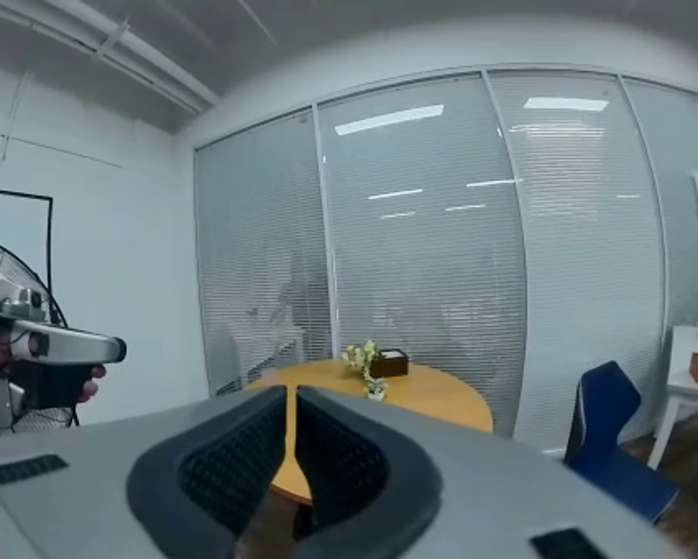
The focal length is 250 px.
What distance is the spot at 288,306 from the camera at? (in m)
Approximately 1.61 meters.
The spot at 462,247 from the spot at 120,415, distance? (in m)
Approximately 2.39 meters.
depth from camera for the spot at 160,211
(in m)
Approximately 1.57 meters.
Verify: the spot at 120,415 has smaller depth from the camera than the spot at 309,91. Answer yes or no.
Yes.
